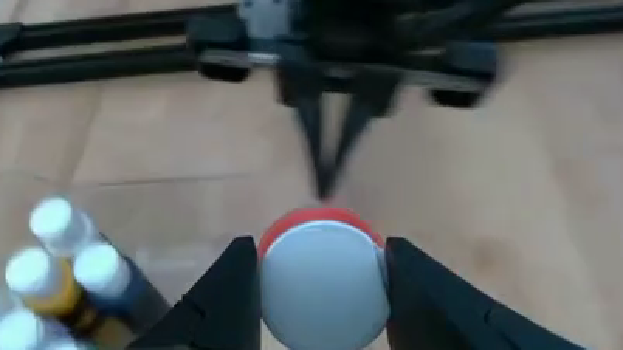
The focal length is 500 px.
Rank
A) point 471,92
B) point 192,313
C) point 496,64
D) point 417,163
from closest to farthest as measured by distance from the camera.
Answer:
point 192,313 < point 496,64 < point 471,92 < point 417,163

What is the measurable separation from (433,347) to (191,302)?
36 millimetres

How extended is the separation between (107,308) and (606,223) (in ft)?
1.201

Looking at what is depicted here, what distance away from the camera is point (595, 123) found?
447 millimetres

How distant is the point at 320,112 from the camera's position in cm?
28.7

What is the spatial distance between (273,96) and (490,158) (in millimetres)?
202

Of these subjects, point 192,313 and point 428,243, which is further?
point 428,243

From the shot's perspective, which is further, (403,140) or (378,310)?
(403,140)

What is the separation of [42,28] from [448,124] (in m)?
0.430

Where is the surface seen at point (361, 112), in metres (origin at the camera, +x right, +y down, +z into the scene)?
(0.028, -0.036, 0.293)

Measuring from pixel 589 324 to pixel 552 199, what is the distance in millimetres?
99

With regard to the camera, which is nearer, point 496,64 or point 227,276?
point 227,276

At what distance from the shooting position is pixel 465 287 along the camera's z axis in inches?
3.23

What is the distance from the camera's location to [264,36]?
293mm

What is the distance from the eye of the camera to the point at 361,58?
28.0cm

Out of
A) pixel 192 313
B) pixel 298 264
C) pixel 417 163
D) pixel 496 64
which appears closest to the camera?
pixel 192 313

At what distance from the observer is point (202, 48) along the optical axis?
0.294 meters

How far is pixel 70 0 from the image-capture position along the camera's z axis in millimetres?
554

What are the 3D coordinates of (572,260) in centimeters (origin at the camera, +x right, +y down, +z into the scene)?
(19.1, 6.3, 38.3)

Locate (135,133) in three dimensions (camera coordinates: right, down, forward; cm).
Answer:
(-16.6, -3.9, 46.0)

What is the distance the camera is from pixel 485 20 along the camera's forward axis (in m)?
0.488

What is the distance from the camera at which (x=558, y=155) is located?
0.431 metres

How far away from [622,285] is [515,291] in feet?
0.245
